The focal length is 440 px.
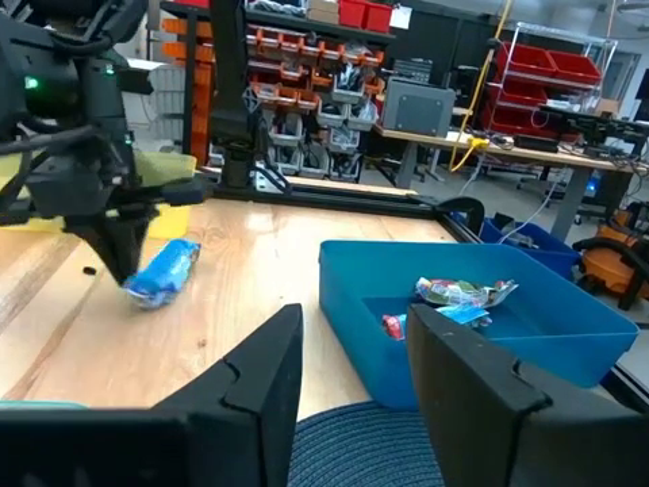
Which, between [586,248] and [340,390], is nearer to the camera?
[340,390]

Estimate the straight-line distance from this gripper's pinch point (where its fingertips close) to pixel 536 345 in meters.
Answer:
0.295

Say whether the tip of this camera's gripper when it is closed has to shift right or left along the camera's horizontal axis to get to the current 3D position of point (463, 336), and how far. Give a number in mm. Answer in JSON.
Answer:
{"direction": "right", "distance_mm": 19}

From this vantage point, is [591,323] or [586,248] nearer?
[591,323]

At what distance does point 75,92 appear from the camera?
1.078ft

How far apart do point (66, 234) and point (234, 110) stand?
0.292 meters

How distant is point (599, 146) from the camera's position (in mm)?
2989

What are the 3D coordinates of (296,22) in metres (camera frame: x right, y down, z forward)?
(-0.140, -1.108, 2.185)

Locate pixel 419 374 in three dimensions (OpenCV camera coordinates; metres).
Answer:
(0.021, 0.029, 0.096)

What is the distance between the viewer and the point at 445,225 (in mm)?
800

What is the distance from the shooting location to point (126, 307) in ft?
1.352

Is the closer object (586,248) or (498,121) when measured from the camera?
(586,248)

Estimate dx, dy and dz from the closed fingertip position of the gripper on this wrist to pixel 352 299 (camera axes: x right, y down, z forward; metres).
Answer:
(0.015, 0.029, 0.264)

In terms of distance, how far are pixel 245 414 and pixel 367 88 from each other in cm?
239.2

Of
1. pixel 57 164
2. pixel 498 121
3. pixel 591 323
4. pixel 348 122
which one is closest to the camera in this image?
pixel 57 164

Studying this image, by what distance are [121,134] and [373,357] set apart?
277 millimetres

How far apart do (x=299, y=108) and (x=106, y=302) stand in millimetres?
2049

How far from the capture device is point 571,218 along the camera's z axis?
9.361 ft

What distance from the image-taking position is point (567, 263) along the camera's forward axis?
2443mm

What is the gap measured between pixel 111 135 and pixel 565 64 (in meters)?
3.789

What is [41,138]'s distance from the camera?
0.311 meters

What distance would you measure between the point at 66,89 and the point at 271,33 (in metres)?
2.123

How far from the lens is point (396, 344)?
12.41 inches

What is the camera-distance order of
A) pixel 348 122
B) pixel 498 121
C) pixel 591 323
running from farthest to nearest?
pixel 498 121 → pixel 348 122 → pixel 591 323

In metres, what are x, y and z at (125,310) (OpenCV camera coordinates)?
(-0.188, 0.063, 0.407)

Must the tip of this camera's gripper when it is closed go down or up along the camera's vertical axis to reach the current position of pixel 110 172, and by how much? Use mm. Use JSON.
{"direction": "up", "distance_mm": 74}

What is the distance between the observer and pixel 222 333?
15.76 inches
